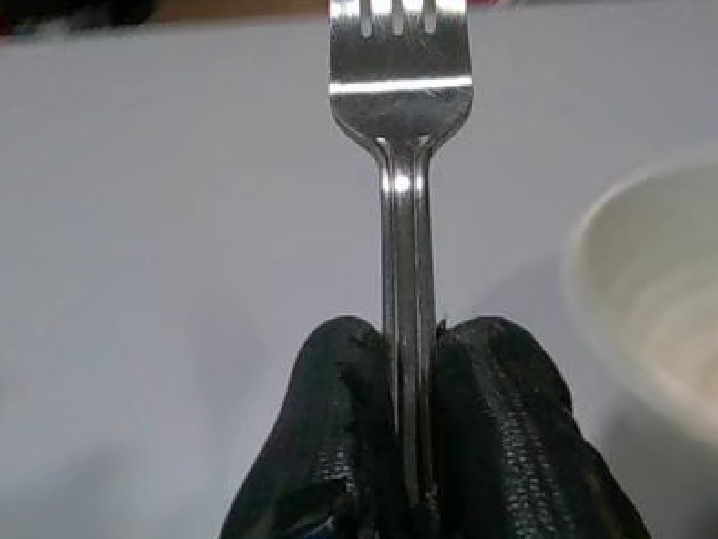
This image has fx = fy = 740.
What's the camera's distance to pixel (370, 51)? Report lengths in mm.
Close to 126 mm.

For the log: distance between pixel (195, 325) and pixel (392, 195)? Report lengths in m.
That's roughly 0.171 m.

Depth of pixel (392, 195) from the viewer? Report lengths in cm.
The camera is 11.3 cm from pixel (392, 195).

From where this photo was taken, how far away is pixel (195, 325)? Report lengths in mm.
Roughly 269 mm.

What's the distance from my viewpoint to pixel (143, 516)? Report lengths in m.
Close to 0.200 m.

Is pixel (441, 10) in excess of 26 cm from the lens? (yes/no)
no

